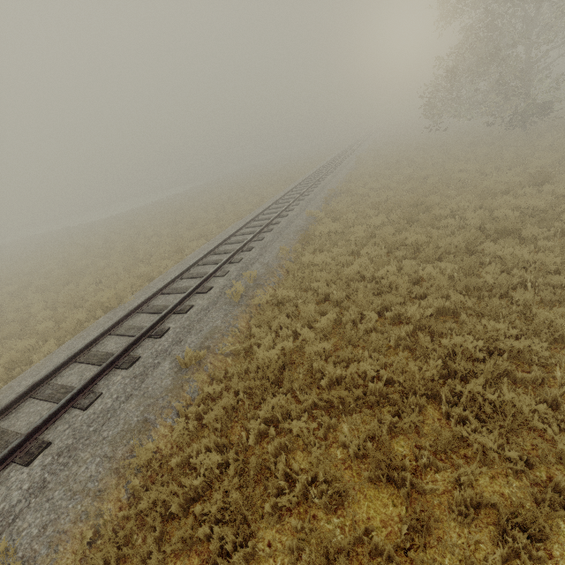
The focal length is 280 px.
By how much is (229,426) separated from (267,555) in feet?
6.31

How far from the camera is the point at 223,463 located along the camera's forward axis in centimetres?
459

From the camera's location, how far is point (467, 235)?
8.38 meters

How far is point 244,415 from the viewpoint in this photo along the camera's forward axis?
210 inches

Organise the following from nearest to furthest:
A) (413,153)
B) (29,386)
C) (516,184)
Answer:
(29,386) → (516,184) → (413,153)

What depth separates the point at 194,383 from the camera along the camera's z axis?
600cm

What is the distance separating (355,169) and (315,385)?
2361 centimetres

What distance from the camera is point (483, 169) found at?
47.9 ft

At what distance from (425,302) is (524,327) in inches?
70.5

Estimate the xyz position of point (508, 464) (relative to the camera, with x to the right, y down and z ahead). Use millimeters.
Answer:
(2798, 2252, 3490)

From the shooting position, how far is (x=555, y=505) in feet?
10.4

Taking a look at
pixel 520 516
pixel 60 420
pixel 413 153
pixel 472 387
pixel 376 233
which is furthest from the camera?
pixel 413 153

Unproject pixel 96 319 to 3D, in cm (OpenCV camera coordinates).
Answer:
(-699, 138, 1062)

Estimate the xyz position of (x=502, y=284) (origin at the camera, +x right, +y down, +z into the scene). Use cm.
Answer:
(505, 5, 647)

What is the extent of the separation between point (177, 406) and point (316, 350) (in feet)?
9.79

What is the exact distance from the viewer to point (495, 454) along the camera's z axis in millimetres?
3391

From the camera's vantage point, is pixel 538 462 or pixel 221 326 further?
pixel 221 326

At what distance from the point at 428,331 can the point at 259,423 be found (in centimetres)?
404

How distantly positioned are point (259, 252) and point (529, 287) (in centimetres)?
829

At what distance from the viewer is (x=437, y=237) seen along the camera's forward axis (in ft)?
31.4

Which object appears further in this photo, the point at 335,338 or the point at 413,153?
the point at 413,153

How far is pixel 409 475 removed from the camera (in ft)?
11.6

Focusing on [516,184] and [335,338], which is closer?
[335,338]
